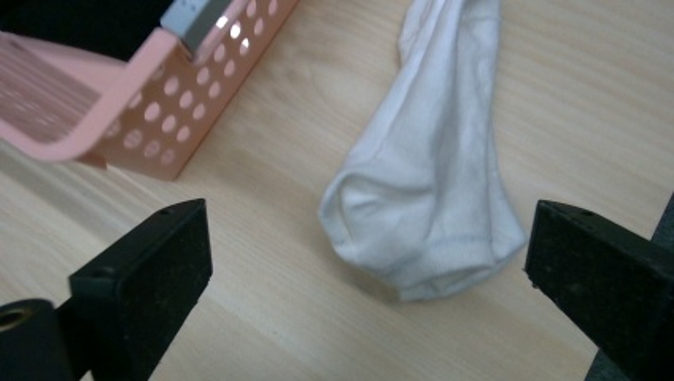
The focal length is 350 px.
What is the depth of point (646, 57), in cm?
20.0
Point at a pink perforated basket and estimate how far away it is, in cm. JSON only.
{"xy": [97, 110], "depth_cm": 12.6}
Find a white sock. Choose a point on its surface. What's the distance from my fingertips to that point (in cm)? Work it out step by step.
Where the fingertips would meet: at (363, 210), depth ≈ 11.2 cm
White sock: at (420, 223), depth ≈ 16.1 cm
Ahead = object depth − fingertip depth = 16.1 − 11.2 = 4.9 cm
Right of the fingertips ≈ 3.0 cm
Down from the fingertips ≈ 0.9 cm
Distance = √(ahead² + right² + down²) = √(4.9² + 3.0² + 0.9²) = 5.8 cm
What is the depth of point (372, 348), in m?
0.18
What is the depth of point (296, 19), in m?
0.22
